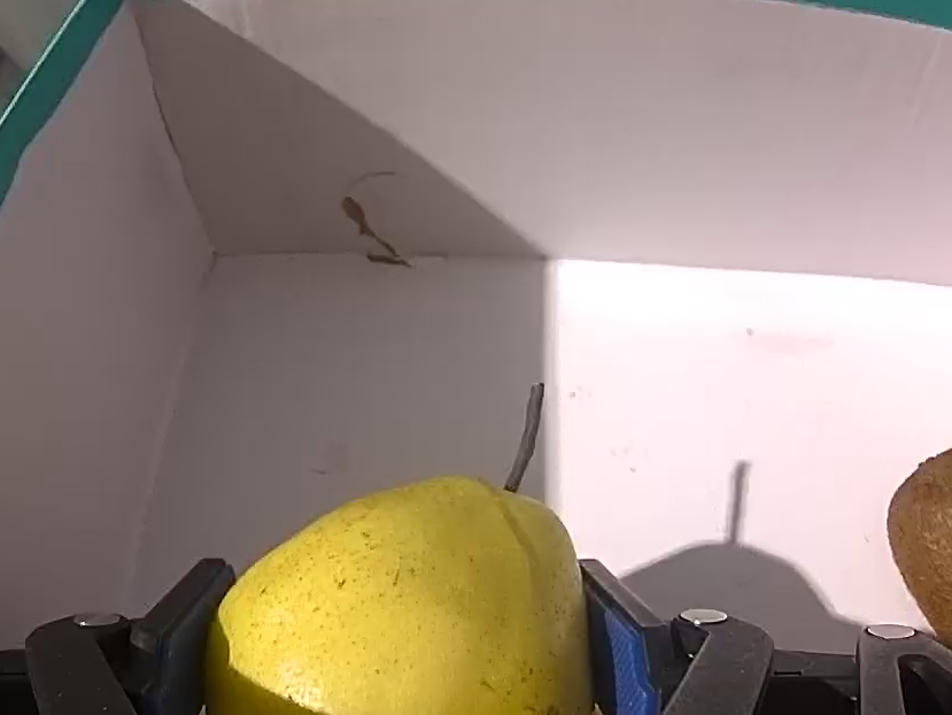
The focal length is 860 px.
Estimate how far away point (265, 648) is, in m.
0.101
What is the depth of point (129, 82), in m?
0.196
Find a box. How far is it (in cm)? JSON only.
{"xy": [797, 224], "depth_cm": 22.6}
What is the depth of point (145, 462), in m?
0.221
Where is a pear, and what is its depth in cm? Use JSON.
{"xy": [402, 655], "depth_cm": 9.7}
